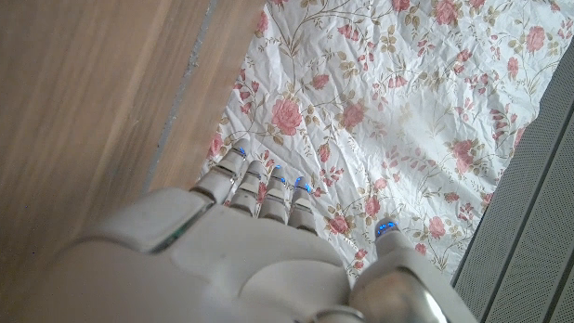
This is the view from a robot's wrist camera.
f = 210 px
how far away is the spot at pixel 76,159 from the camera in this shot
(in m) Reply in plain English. The depth of the spot at pixel 76,159 is 0.140 m.
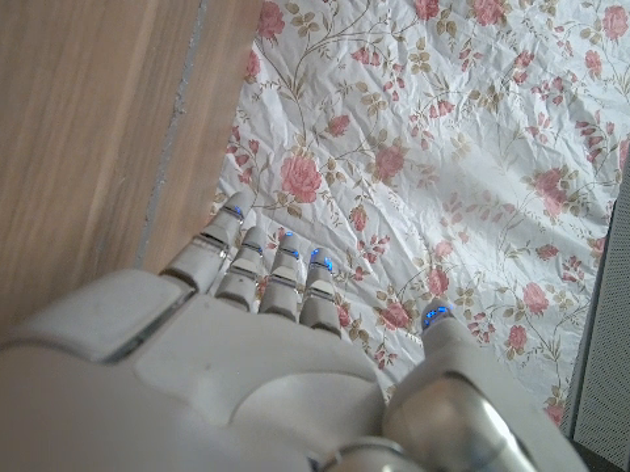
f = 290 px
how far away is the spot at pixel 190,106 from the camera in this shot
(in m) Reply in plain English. The depth of the spot at pixel 190,106 is 0.298 m.
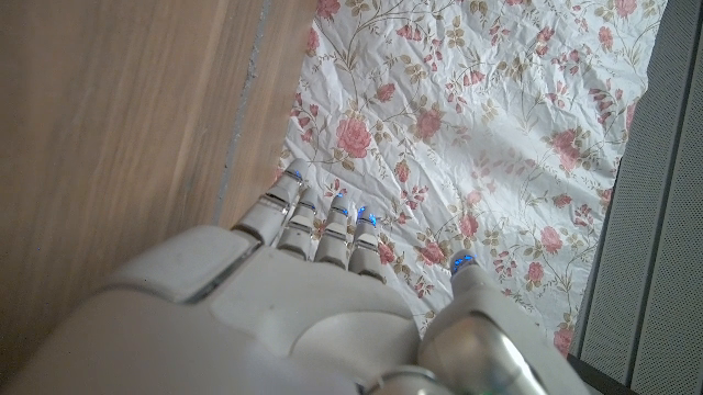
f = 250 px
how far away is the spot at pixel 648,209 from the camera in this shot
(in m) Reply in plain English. The depth of the spot at pixel 648,209 is 1.097 m.
